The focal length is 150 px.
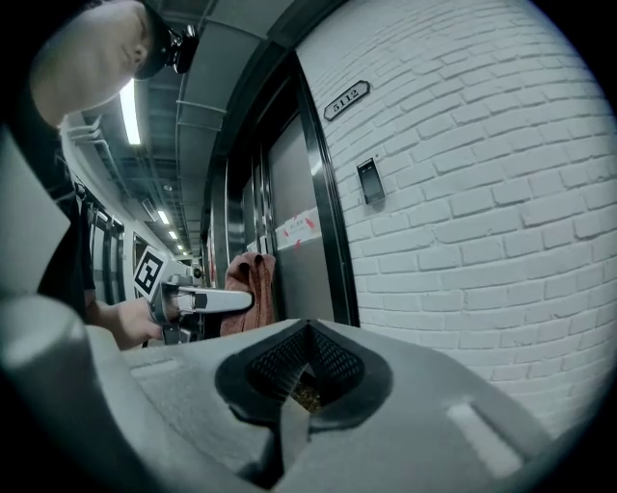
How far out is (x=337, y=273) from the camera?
54.7 centimetres

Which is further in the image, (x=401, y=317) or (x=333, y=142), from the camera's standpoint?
(x=333, y=142)

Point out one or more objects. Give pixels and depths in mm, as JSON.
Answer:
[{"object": "cloth", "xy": [254, 288], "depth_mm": 186}]

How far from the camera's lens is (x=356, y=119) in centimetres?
48.1

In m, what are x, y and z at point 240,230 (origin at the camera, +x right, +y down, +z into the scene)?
(-1.025, -0.224, 2.033)

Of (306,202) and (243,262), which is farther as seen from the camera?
(306,202)

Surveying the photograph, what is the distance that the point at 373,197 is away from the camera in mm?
443

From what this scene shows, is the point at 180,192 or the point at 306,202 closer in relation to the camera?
the point at 306,202

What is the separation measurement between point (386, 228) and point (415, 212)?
4.21 inches

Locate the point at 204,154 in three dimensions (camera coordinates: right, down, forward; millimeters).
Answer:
(-1640, -1430, 1767)

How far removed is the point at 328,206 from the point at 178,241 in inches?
256.91

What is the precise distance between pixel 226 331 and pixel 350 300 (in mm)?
454

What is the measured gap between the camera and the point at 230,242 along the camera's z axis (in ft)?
6.504

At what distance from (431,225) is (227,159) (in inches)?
121.30

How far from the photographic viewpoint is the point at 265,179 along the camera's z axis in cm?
139.3

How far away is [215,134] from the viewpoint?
1.509 m

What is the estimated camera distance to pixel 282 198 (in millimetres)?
1228

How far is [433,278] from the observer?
339mm
